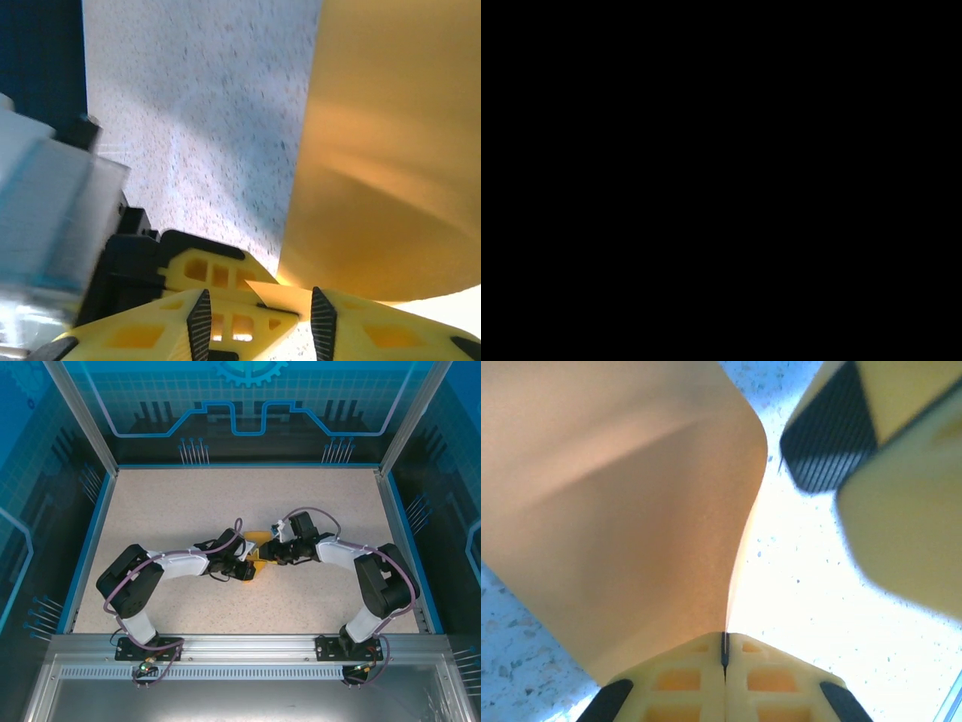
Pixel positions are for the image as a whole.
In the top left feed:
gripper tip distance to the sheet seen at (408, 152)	8cm
